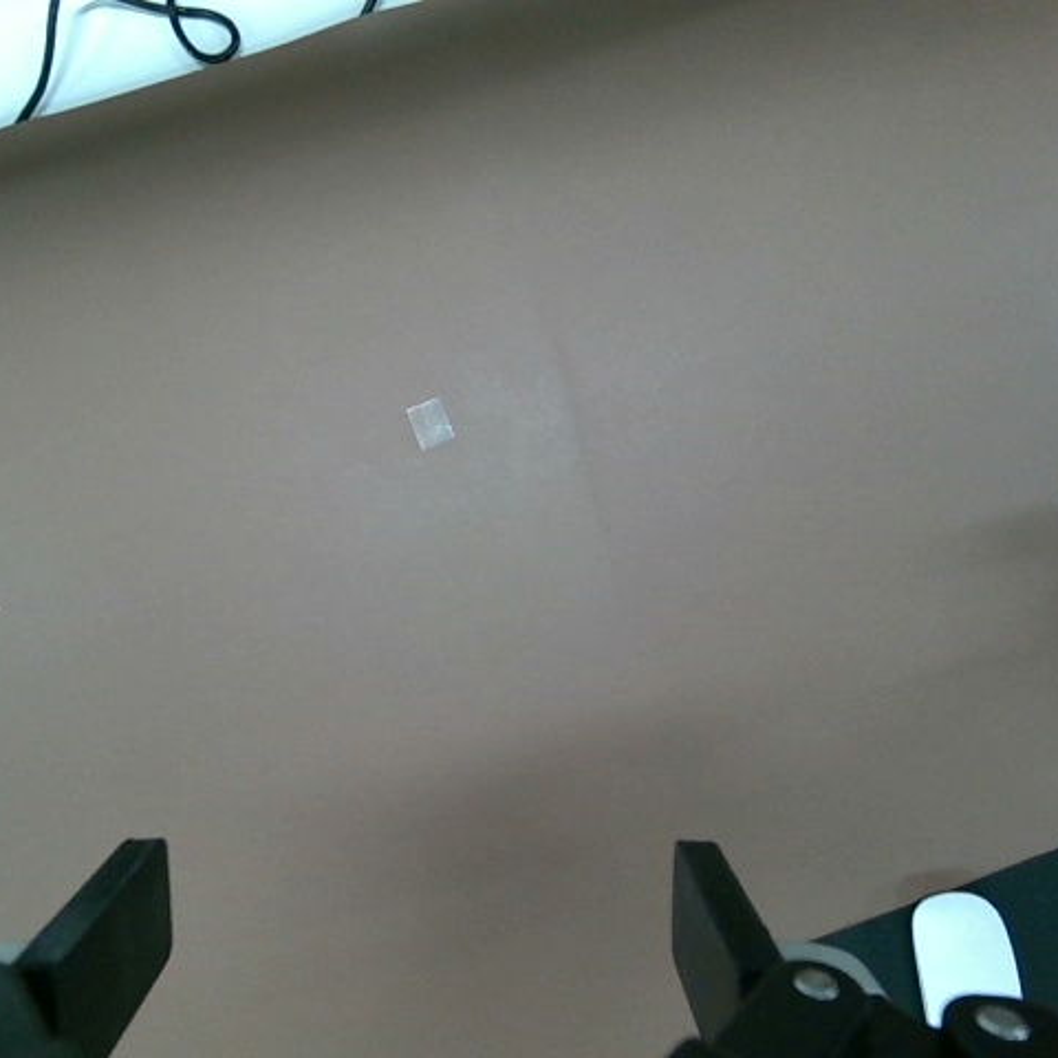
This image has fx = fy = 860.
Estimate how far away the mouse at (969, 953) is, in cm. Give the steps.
Actual size: about 5.8 cm
Endpoints: (917, 964), (1010, 945)
Size in the image = sqrt((1010 - 917)^2 + (964 - 945)^2) = 95 px
Distance from the camera = focal length * actual size / size in the image = 860 * 5.8 / 95 = 52.5 cm
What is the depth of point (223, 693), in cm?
58.0
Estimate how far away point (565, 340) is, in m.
0.569
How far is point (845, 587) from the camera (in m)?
0.554
